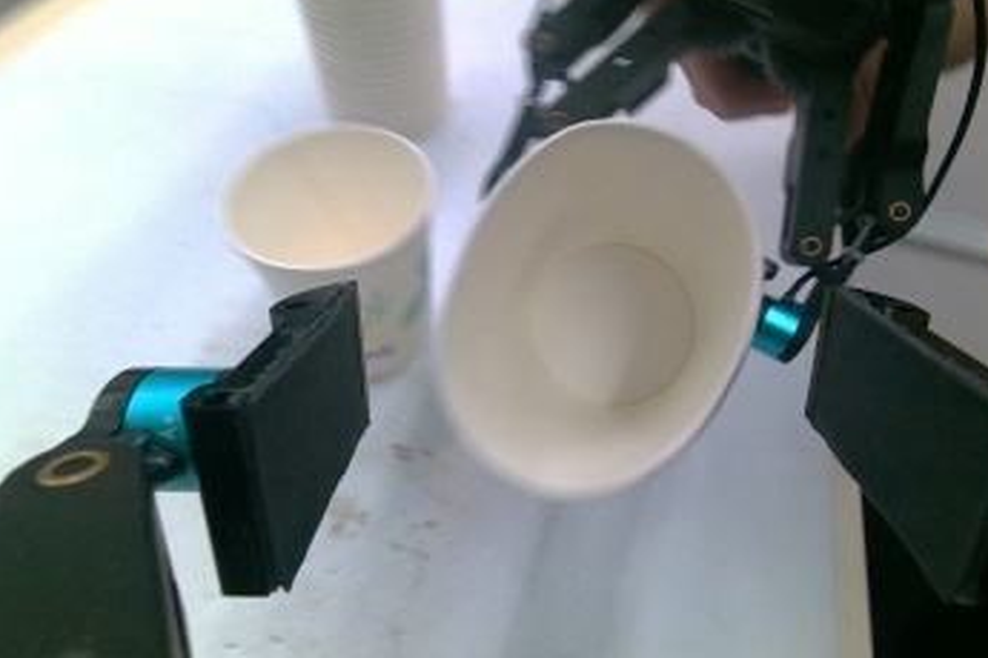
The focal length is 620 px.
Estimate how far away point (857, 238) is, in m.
0.164
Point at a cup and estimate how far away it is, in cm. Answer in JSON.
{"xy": [327, 207], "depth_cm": 25.1}
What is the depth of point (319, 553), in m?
0.217
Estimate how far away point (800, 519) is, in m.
0.229
